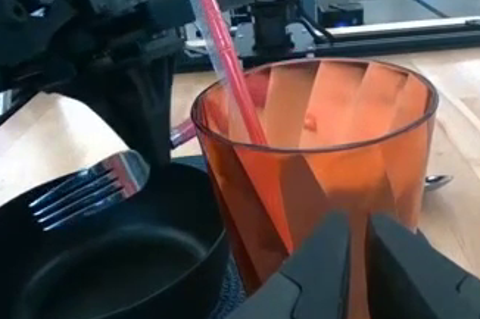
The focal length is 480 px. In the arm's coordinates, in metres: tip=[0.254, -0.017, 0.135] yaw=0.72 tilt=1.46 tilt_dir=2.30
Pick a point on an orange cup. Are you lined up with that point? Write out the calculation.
Orange cup: at (314, 162)
Going straight down, the gripper lands: below the image
Gap right in the image ≈ -0.010 m
Gap up in the image ≈ 0.034 m
Image right, in the arm's axes = (cos(yaw), sin(yaw)) = (cos(0.72), sin(0.72)) = (0.752, 0.659)
Image up, in the arm's axes = (-sin(yaw), cos(yaw)) = (-0.659, 0.752)
Move = gap right * image right + gap up * image up = -0.010 * (0.752, 0.659) + 0.034 * (-0.659, 0.752) = (-0.030, 0.019) m
New position = tip + move = (0.254, -0.017) + (-0.030, 0.019) = (0.224, 0.002) m
Length of the move = sqrt((-0.030)^2 + 0.019^2) = 0.036 m
Lined up (within 0.02 m)? 0.036 >= 0.02, so no
